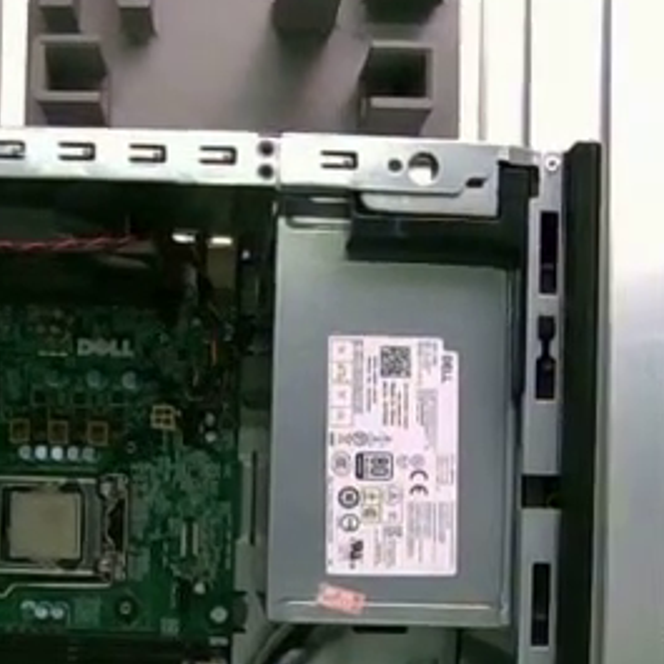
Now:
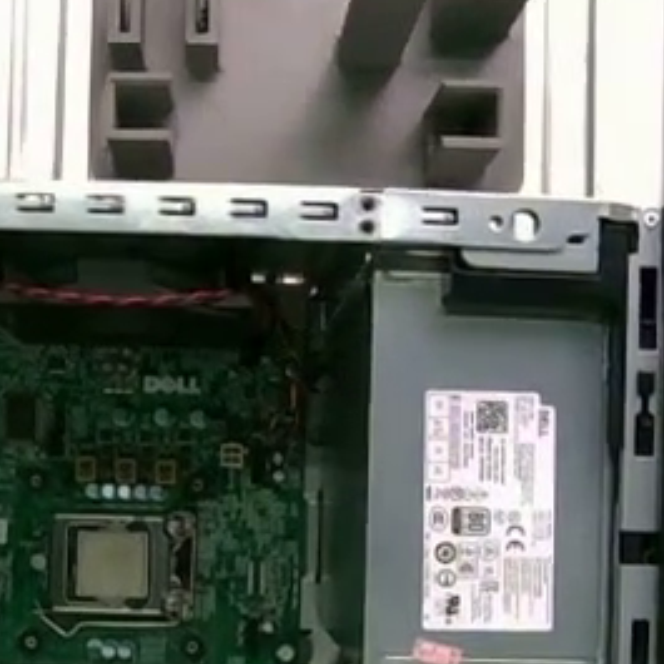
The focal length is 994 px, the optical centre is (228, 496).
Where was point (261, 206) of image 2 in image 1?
[160, 151]
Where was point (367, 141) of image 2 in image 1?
[303, 105]
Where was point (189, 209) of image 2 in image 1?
[89, 154]
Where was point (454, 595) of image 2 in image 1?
[358, 539]
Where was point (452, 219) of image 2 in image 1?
[351, 163]
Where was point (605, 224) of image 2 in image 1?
[504, 167]
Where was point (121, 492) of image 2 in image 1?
[54, 453]
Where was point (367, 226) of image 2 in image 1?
[265, 171]
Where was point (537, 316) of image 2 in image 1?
[441, 262]
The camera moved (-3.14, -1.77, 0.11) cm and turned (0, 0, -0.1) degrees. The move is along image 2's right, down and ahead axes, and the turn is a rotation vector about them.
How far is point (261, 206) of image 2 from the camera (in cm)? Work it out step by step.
Same point in image 1: (160, 151)
Lens distortion: small
Without the rotation = (160, 151) rotated by (0, 0, 0.1) degrees = (161, 151)
Shift in x = 161 - 261 = -100 px
Pixels from centre = 161 - 228 = -67 px
Depth = (focal length * move right - pixels from centre * move ahead) / shift = (994 * (-3.14) - (-67) * 0.11) / (-100) = (-3121.16 - (-7.37)) / (-100) = -3113.79 / (-100) = 31.1 cm
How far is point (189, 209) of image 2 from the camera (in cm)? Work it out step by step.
Same point in image 1: (89, 154)
Lens distortion: small
Without the rotation = (89, 154) rotated by (0, 0, 0.1) degrees = (90, 154)
Shift in x = 90 - 189 = -99 px
Pixels from centre = 90 - 228 = -138 px
Depth = (focal length * move right - pixels from centre * move ahead) / shift = (994 * (-3.14) - (-138) * 0.11) / (-99) = (-3121.16 - (-15.18)) / (-99) = -3105.98 / (-99) = 31.4 cm
